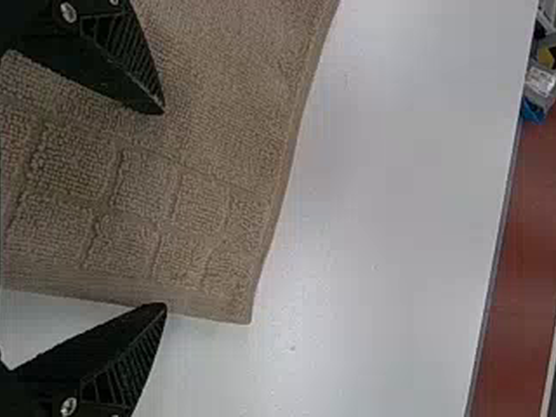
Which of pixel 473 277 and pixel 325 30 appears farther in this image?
pixel 473 277

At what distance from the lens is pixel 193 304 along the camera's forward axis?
0.690ft

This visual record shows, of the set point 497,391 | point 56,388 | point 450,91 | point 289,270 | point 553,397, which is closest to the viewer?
point 56,388

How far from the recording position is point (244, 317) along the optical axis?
0.225 m

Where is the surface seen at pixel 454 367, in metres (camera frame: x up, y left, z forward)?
(-0.149, -0.165, 0.336)

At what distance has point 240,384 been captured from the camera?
0.228m

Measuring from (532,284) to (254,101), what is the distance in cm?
242.2

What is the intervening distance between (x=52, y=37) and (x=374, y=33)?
0.206m

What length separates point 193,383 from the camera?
214mm

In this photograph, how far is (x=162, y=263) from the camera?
201mm

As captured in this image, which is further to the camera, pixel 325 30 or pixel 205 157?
pixel 325 30

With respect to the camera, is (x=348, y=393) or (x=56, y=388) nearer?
(x=56, y=388)

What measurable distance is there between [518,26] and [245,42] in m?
0.308

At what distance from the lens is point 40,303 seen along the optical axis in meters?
0.177

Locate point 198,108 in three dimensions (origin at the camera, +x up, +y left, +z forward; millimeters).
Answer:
(53, 41, 205)

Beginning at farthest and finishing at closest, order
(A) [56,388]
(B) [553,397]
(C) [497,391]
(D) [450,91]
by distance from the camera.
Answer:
(B) [553,397] > (C) [497,391] > (D) [450,91] > (A) [56,388]

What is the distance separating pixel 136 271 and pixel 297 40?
16.2 centimetres

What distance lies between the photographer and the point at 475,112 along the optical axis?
12.87 inches

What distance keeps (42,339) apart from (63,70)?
11.7cm

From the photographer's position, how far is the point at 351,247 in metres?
0.264

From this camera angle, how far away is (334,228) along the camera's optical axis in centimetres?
25.5

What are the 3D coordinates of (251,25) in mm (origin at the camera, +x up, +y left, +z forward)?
(105, 15, 216)

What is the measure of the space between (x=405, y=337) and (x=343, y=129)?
17.6 cm
